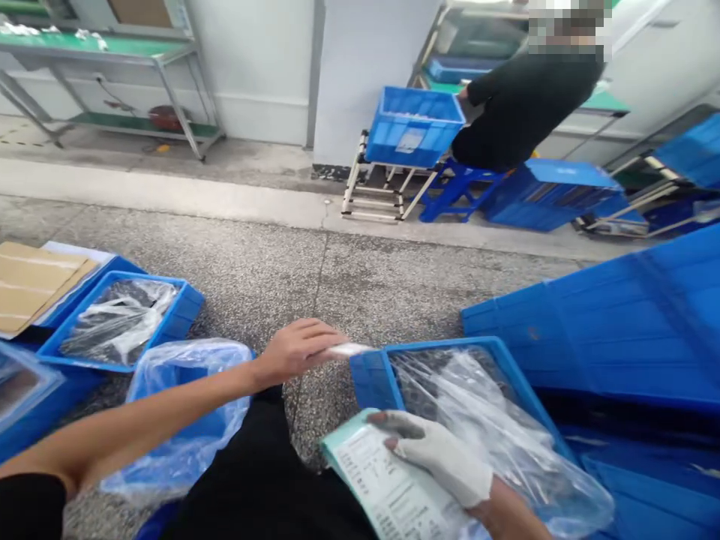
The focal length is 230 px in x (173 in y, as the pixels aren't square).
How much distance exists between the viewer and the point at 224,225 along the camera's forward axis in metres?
1.60

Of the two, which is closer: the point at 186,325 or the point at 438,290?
the point at 186,325

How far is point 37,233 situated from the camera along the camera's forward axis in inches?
50.14

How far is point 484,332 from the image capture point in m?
1.48

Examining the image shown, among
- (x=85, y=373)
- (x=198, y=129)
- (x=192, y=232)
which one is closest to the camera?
(x=85, y=373)

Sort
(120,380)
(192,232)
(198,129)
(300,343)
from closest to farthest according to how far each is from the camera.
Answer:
(300,343)
(120,380)
(192,232)
(198,129)

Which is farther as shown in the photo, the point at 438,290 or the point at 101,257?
the point at 438,290

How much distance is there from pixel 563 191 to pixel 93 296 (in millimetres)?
3087

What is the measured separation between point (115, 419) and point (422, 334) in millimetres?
1505

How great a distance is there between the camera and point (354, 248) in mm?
1733

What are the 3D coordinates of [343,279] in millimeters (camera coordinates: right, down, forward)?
(-118, 81, 1562)

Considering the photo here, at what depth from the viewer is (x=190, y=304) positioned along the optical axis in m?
1.10

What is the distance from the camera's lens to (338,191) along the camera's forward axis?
85.69 inches

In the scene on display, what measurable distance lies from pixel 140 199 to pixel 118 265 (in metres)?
0.95

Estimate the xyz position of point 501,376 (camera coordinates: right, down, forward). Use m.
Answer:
(0.459, 0.473, 0.902)

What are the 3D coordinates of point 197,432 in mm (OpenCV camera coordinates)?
(-656, 883, 826)

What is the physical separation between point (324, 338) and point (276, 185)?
7.303 ft

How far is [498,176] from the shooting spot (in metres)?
1.95

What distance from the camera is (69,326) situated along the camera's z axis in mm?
819

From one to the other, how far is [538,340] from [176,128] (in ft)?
10.99

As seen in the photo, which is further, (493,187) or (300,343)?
(493,187)

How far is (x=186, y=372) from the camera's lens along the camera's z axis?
1.10 metres

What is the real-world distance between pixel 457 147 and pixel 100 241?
8.834 feet
